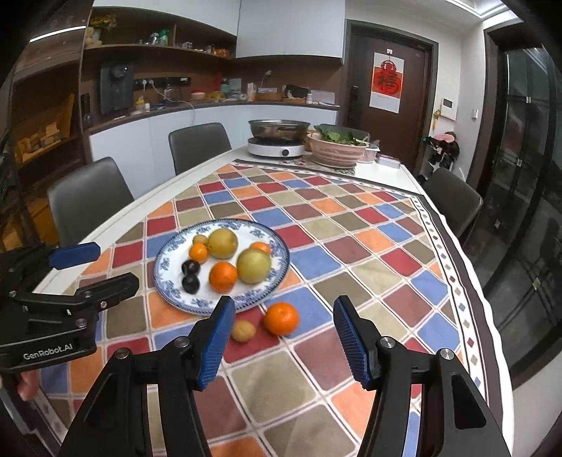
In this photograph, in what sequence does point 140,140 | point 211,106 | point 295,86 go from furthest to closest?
point 295,86, point 211,106, point 140,140

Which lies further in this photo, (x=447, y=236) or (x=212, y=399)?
(x=447, y=236)

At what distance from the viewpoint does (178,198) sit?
0.53m

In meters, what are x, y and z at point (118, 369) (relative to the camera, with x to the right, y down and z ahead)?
(-0.062, 0.048, 0.052)

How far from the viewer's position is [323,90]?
1751mm

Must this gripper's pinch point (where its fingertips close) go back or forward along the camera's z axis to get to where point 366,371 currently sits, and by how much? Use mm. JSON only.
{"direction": "back", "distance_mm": 63}

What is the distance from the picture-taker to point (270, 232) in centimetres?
39.0

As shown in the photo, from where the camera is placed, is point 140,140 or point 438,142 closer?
point 140,140

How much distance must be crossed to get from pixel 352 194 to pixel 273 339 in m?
0.48

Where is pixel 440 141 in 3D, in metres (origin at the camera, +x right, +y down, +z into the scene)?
(1.491, -0.959, 1.497)

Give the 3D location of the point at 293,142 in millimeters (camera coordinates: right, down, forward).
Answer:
(39, -407, 820)

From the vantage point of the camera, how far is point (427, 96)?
4.925 ft

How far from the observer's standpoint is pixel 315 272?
0.33 metres

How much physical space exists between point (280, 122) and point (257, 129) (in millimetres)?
155

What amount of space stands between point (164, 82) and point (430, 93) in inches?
96.75

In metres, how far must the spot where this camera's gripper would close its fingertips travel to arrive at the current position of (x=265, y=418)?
0.14

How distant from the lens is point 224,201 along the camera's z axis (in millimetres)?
511

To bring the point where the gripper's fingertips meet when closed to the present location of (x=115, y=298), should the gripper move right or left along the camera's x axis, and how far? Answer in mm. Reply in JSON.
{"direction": "left", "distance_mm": 111}

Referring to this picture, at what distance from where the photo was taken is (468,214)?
0.49m

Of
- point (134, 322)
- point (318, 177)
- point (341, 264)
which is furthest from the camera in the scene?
point (318, 177)

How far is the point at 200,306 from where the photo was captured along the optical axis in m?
0.25

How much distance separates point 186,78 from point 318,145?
1612 mm

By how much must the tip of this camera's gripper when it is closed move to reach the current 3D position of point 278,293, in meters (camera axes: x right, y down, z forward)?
(-0.009, 0.035, 0.167)

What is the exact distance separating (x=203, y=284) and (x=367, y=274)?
0.845ft

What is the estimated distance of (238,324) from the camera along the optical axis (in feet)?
0.75

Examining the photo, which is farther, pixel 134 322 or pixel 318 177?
pixel 318 177

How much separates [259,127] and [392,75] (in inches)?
77.27
